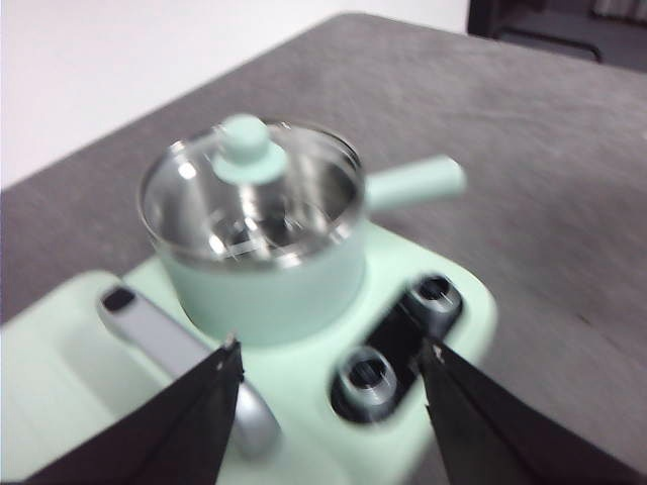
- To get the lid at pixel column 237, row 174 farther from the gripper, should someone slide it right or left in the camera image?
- left
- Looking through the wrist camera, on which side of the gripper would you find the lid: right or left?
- left
